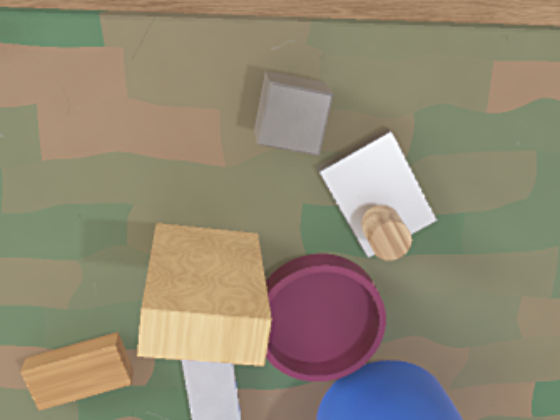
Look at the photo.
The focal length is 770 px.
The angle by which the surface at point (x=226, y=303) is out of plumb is 0 degrees.
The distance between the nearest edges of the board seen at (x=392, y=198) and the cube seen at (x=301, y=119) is 1.7 cm.
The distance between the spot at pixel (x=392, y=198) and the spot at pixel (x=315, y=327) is 10.9 cm.
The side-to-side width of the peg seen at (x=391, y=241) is 2.6 cm.
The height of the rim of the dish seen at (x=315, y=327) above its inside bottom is 1.8 cm.
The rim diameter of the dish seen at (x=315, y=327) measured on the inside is 8.0 cm.
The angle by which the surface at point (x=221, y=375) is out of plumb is 90 degrees.
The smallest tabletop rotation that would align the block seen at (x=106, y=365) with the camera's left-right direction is 15 degrees.
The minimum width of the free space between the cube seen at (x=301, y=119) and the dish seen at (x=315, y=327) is 7.9 cm.
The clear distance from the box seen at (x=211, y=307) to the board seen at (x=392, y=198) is 5.6 cm.
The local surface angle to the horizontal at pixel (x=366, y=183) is 0 degrees.
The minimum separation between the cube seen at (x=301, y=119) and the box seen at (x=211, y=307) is 6.9 cm.
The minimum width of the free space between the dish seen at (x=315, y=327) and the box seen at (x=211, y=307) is 1.2 cm.
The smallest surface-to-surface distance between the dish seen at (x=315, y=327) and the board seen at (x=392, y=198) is 1.0 cm.
